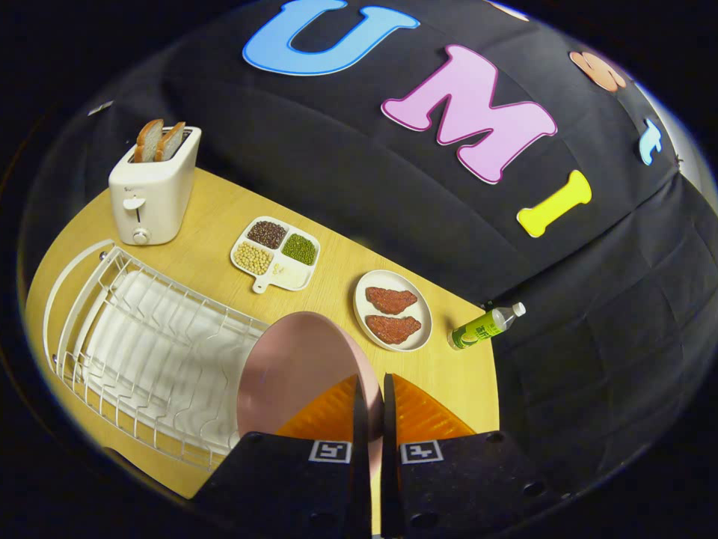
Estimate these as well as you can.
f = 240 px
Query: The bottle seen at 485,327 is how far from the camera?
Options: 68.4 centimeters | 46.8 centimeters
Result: 46.8 centimeters
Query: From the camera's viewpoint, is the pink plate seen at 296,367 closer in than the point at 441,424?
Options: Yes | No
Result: No
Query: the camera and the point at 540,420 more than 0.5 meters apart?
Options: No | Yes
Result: Yes
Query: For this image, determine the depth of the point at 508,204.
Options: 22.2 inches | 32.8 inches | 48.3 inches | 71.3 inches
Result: 22.2 inches
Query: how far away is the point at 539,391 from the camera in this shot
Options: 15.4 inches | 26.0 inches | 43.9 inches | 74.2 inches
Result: 26.0 inches
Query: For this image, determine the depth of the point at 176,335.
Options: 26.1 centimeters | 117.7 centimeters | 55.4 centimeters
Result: 26.1 centimeters
